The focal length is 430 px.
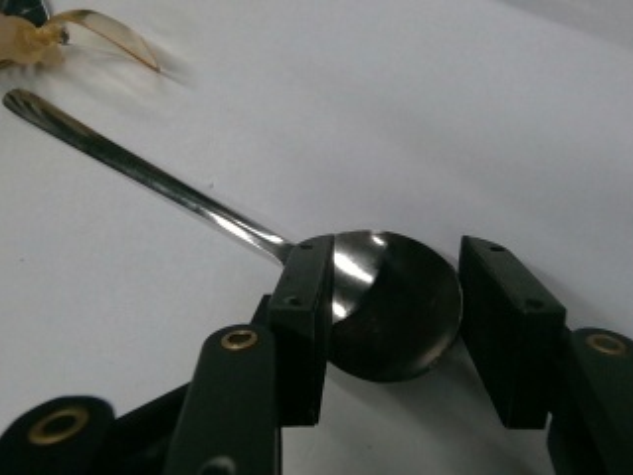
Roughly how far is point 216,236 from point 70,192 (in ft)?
0.19

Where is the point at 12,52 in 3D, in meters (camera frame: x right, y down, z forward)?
(-0.108, -0.066, 0.163)

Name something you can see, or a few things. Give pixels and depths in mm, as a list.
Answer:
- spoon (370, 297): 91 mm

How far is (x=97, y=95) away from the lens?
166 millimetres

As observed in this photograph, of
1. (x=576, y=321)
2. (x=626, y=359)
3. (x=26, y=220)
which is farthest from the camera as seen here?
(x=26, y=220)

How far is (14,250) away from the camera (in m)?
0.15

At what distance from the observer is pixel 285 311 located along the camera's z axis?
71mm

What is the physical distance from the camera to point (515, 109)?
123 millimetres

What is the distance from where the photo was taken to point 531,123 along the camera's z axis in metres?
0.12

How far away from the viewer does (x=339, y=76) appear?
0.470 ft

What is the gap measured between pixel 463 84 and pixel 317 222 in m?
0.06

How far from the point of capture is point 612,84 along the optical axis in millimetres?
119

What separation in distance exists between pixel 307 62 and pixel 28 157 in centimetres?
10.5

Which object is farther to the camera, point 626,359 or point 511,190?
point 511,190

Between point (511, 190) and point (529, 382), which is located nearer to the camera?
point (529, 382)

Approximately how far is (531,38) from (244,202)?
0.10m

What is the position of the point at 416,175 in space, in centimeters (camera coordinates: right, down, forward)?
(2.9, -1.8, 12.4)

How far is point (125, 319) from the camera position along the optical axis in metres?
0.13
